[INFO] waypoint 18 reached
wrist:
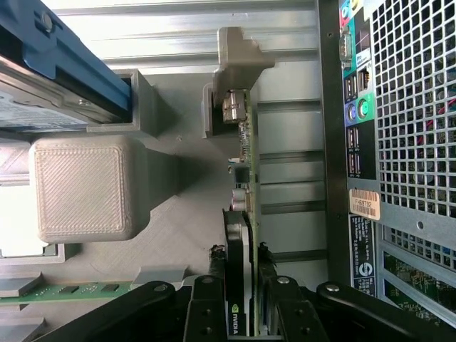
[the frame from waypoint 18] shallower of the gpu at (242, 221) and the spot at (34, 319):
the gpu at (242, 221)
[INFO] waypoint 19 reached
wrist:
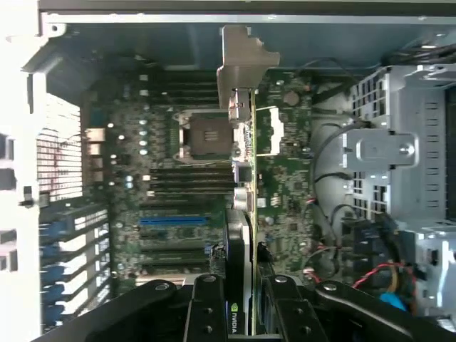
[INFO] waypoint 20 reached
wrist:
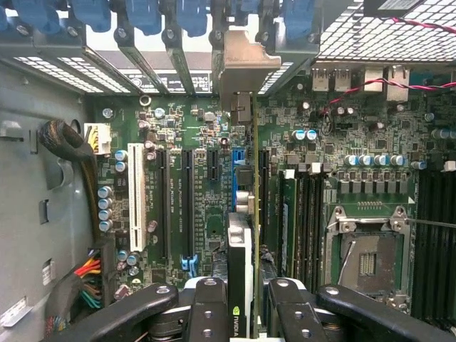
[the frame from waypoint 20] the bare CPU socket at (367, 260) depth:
0.246 meters
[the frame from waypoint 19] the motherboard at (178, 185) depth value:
0.388 meters
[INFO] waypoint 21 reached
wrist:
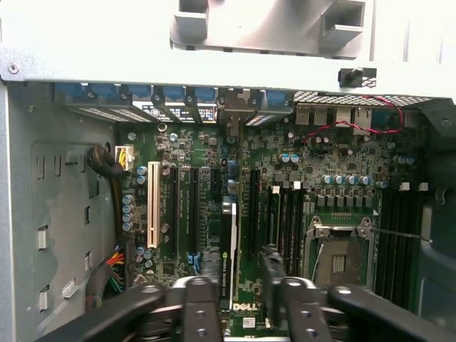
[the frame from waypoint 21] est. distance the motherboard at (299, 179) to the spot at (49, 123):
0.226 meters
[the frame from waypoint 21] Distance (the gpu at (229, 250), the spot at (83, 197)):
0.123 meters
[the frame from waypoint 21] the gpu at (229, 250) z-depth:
0.223 meters
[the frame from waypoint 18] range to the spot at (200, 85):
0.213 meters
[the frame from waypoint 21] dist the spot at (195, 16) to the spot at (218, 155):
0.131 meters
